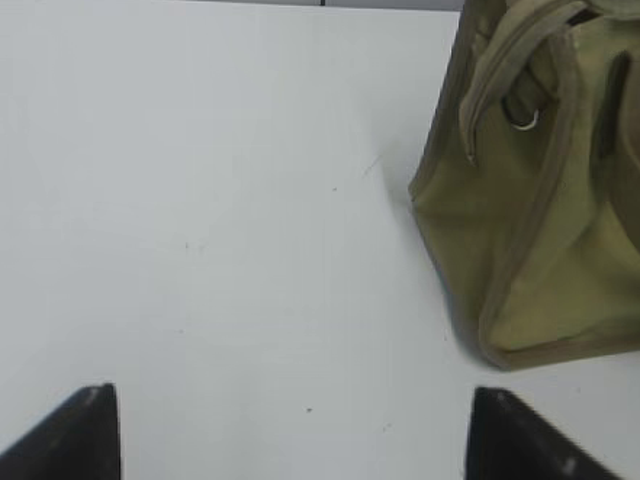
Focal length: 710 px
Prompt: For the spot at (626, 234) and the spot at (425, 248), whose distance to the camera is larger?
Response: spot at (425, 248)

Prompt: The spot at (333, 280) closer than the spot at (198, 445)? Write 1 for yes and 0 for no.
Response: 0

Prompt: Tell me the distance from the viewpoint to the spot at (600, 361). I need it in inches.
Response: 17.5

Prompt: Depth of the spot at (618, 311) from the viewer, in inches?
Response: 17.0

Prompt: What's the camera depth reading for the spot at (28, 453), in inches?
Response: 3.6

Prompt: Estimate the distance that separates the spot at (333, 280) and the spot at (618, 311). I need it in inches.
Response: 6.7

